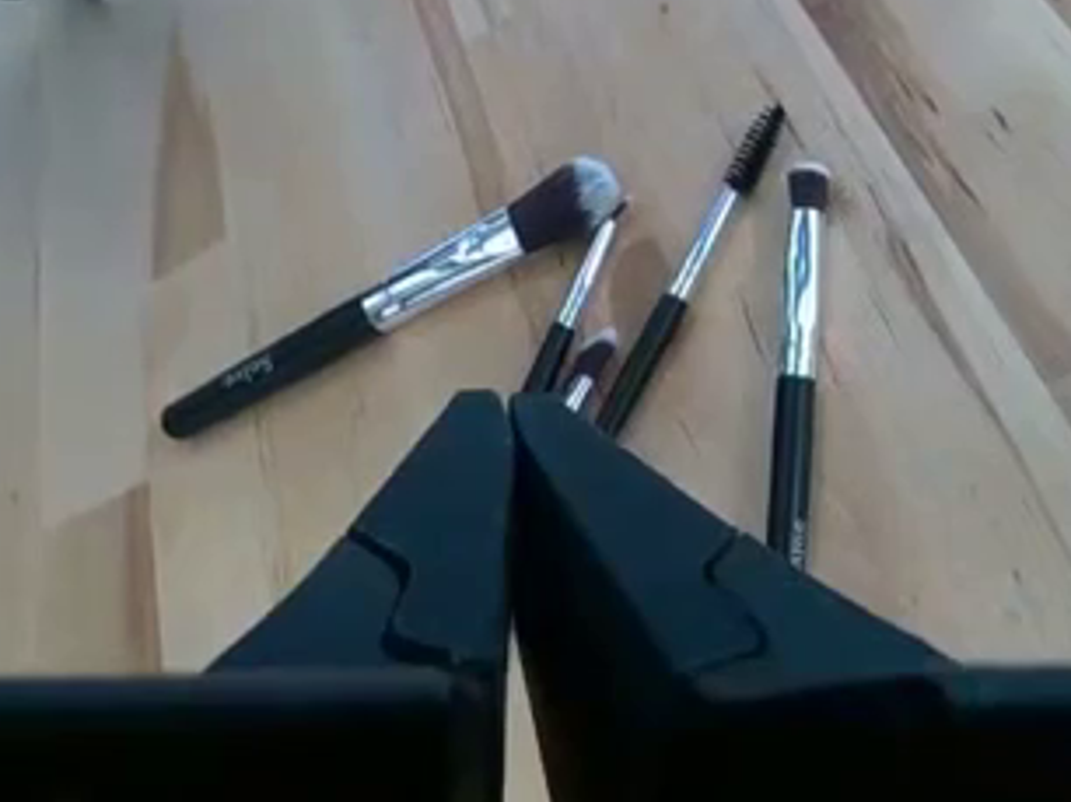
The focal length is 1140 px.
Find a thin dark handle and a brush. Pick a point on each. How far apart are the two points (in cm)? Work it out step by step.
Thin dark handle: at (302, 355), depth ≈ 31.2 cm
Brush: at (568, 204), depth ≈ 28.7 cm
Difference across the image ≈ 8.0 cm
Depth difference = 31.2 − 28.7 = 2.5 cm
Total distance = √(difference across the image² + depth difference²) = √(8.0² + 2.5²) = 8.4 cm
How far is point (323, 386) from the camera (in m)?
0.314
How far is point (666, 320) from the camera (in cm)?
26.4
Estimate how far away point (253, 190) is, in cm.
36.8
